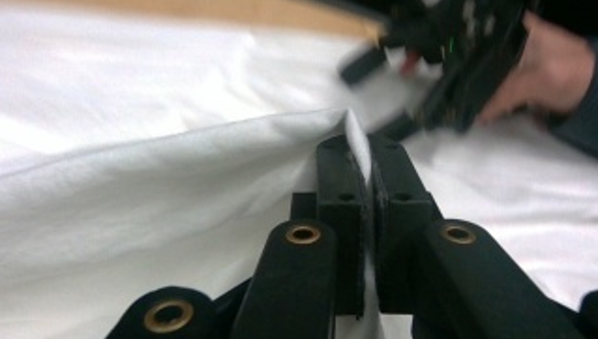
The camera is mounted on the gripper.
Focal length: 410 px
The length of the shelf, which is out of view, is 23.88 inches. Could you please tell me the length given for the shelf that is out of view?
23.88 inches
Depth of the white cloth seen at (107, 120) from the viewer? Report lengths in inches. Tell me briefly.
Somewhere near 12.5 inches.
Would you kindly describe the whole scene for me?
A black gripper in the foreground is pinching a fold of white fabric that is spread over a surface. In the blurry background, a hand is near another dark gripper-like device, and a strip of tan surface shows along the top edge.
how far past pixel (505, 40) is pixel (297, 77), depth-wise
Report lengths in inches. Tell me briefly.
Estimated 4.5 inches.
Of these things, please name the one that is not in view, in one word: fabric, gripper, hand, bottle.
Bottle
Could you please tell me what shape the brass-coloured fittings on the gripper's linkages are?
They are round rings with a hole in the middle.
